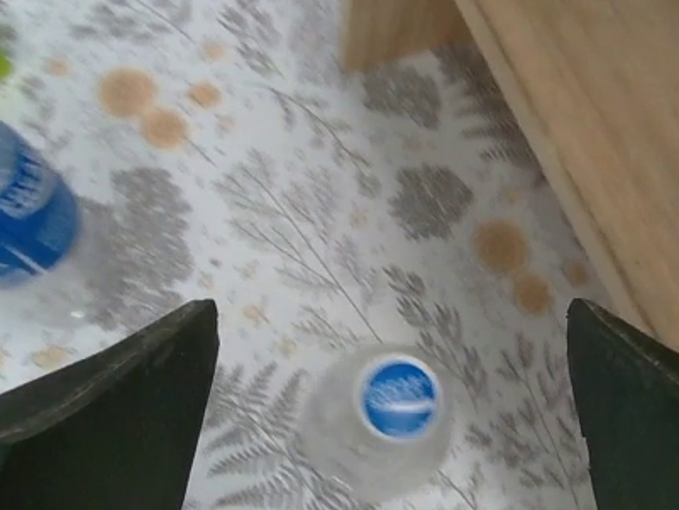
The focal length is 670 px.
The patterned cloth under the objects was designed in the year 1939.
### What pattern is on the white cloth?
Grey leaves and tan circles

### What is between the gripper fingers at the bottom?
A bottle seen from above

### What's the distance from my viewpoint to pixel (138, 88)?
Approximately 48.4 cm

### Tell me how far into the scene pixel (198, 185) sits, measured from the camera.
Approximately 46.4 cm

### Pixel (669, 178) — depth?
Approximately 24.7 cm

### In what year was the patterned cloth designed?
The patterned cloth was designed in 1939.

### Could you figure out which of the blue cap at (400, 399) and pixel (469, 127) is farther away?
Pixel (469, 127)

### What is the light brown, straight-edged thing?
A wooden object, like a board

